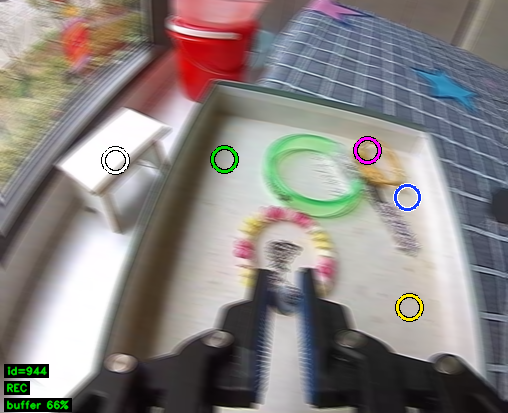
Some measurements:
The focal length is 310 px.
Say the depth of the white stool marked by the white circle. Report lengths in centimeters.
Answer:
Seen from the camera, the white stool marked by the white circle lies at a depth of 72.7 centimetres.
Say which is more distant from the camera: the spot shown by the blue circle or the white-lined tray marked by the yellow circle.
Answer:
Of the pair the spot shown by the blue circle and the white-lined tray marked by the yellow circle, the one farther out is the spot shown by the blue circle.
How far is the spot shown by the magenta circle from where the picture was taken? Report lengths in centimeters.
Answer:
The z-distance from the camera to the spot shown by the magenta circle is 26.9 centimetres.
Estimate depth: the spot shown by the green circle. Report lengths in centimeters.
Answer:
In camera coordinates, the spot shown by the green circle has a depth of 24.9 centimetres.
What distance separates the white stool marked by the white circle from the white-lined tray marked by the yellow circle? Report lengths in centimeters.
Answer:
Going straight from the white stool marked by the white circle to the white-lined tray marked by the yellow circle covers 73.0 centimetres.
